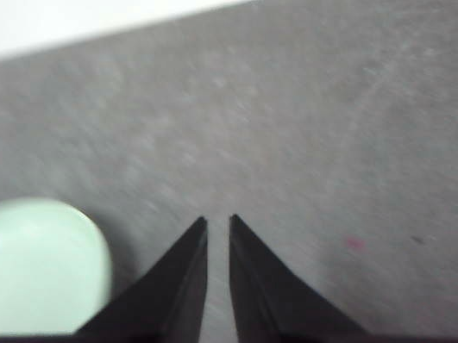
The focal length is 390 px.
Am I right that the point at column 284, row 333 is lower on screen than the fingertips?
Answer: Yes.
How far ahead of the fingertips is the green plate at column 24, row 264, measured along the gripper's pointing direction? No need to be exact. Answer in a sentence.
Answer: Along the gripper's pointing direction, the green plate at column 24, row 264 lies ahead of the fingertips by 6 inches.
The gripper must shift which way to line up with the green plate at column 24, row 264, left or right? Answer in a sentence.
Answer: In this image, the green plate at column 24, row 264 sits on the gripper's left.
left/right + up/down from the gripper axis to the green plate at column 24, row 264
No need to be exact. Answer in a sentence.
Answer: In the gripper's own frame, pointing the fingers straight at the green plate at column 24, row 264 calls for a shift of 6 inches to the left and 5 inches down.
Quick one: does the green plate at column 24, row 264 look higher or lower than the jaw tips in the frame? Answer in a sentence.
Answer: In the frame, the green plate at column 24, row 264 appears lower than the jaw tips.
